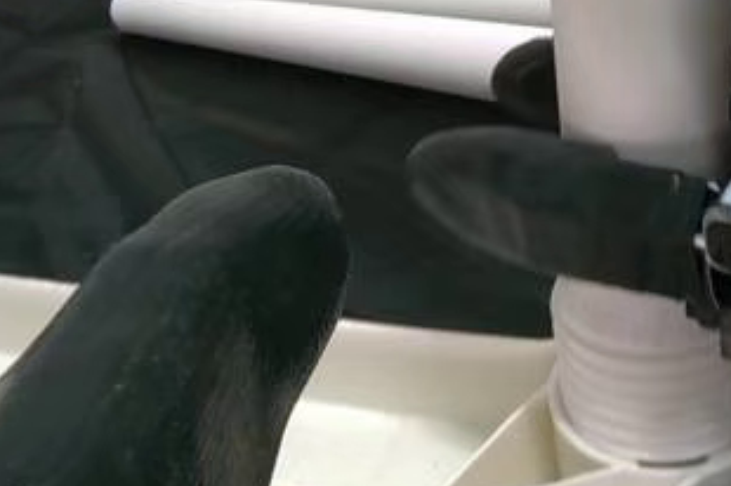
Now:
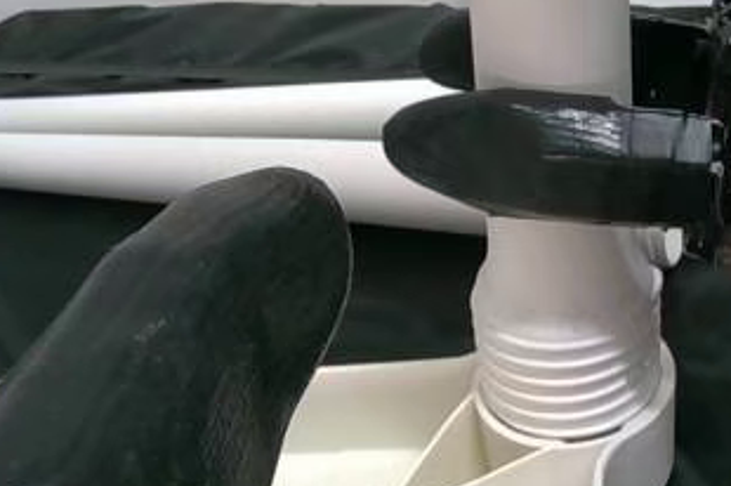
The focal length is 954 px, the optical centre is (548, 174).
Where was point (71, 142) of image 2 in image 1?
[265, 7]
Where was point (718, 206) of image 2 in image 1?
moved
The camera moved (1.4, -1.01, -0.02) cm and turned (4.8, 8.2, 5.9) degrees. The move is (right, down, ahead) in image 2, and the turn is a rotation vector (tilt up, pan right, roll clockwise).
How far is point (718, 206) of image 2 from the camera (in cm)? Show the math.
Same point in image 1: it moved, so can't triangulate
Depth ≈ 21.3 cm
